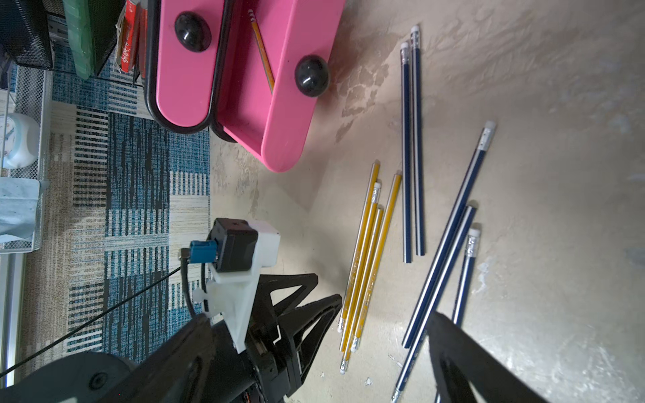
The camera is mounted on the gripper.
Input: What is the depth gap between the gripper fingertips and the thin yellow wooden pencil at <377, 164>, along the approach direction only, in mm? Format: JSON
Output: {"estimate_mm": 165}
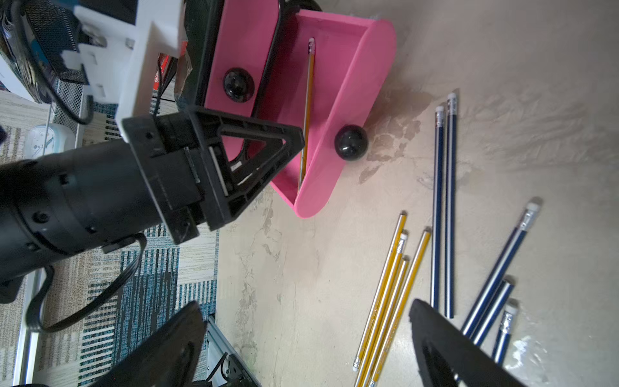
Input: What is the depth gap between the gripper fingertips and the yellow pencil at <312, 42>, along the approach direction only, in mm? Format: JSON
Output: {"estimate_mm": 246}
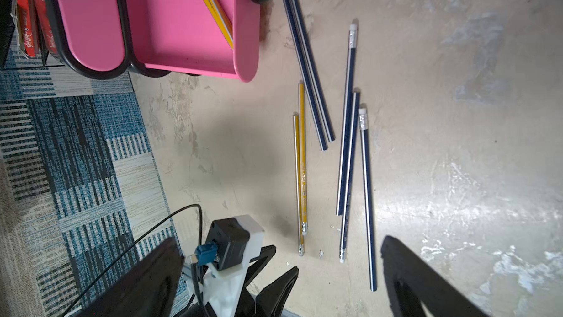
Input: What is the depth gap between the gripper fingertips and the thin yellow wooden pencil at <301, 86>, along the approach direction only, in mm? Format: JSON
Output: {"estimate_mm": 184}
